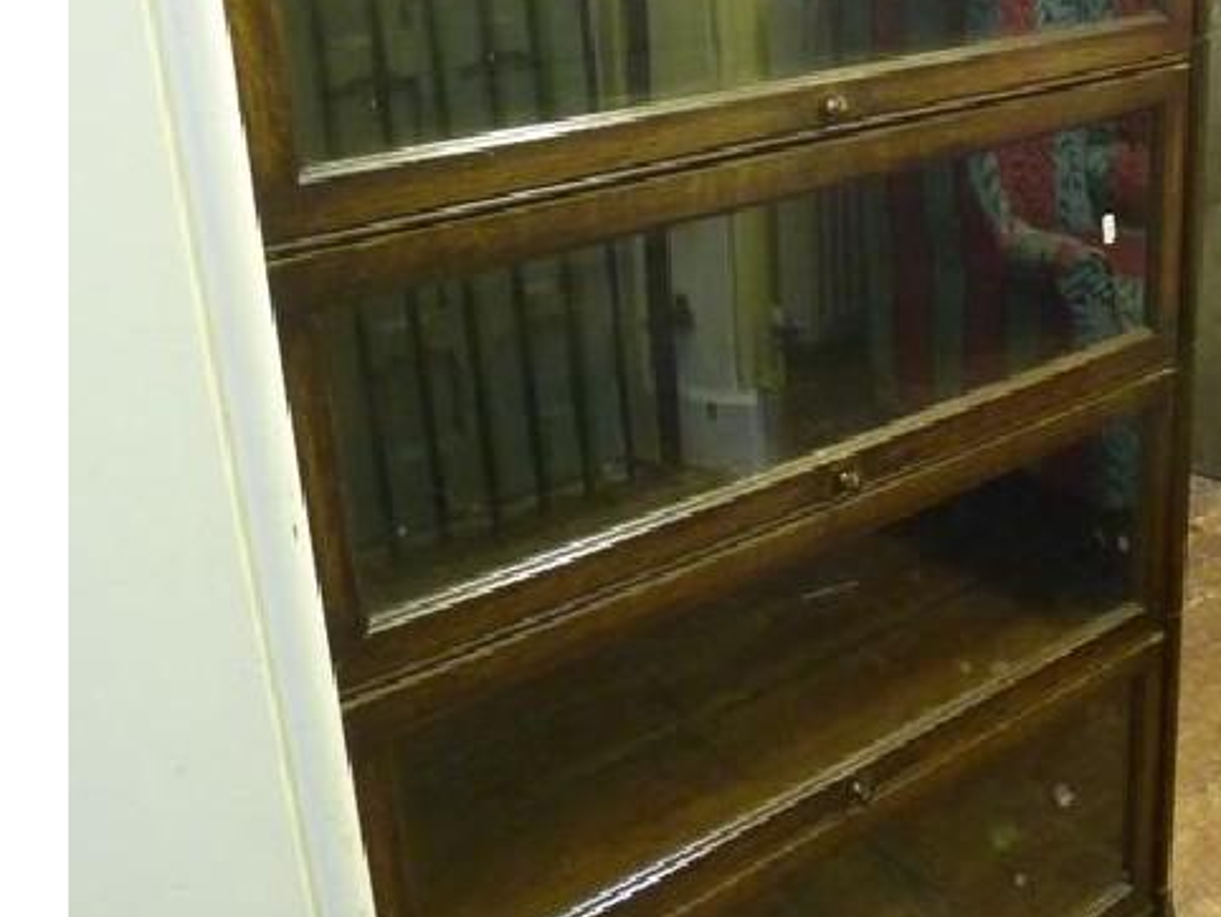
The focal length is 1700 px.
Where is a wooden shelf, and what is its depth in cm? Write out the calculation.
Pixel: (733, 713)
Opposite edges: (406, 872), (1098, 535)
Size in pixels = √((1098 − 406)² + (872 − 535)²) = 770 px
Physical size ≈ 63.3 cm
Depth = focal length × physical size / size in pixels = 1700 × 63.3 / 770 = 139.8 cm
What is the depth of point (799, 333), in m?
1.375
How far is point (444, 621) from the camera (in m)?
1.060
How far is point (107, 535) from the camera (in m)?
0.820
